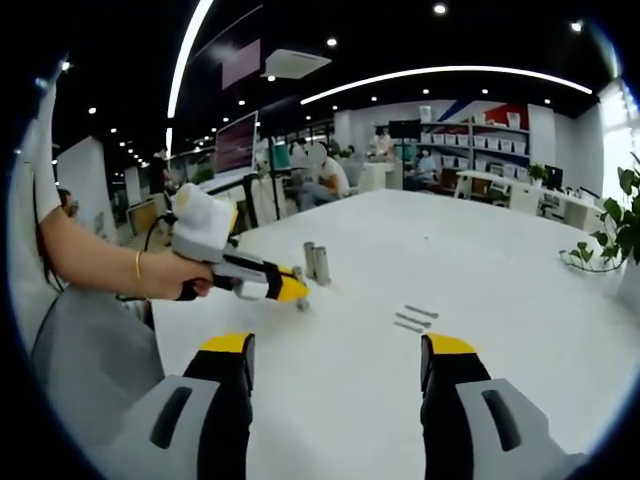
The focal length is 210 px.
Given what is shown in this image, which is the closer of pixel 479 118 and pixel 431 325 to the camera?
pixel 431 325

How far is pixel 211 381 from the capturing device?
81mm

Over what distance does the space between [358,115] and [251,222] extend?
6.152 metres

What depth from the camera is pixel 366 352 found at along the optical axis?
0.220m

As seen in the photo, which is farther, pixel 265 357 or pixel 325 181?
pixel 325 181

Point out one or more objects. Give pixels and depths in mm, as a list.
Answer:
- cotter pins (411, 319): 260 mm

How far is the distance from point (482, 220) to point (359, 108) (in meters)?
6.327

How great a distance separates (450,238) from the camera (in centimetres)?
48.8

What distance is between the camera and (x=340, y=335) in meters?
0.249

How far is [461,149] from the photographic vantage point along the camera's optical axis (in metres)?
4.064

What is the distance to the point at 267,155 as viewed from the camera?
6.467ft

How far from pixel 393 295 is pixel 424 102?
6226 millimetres

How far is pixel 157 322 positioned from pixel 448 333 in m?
0.454

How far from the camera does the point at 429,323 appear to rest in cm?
24.8

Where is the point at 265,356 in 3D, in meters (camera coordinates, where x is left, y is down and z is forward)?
(0.079, 0.136, 0.220)

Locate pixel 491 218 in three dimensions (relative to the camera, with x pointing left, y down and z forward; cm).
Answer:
(-59.7, -9.2, 62.0)

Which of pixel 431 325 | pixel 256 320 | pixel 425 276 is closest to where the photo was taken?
pixel 431 325

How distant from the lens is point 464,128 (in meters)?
3.836
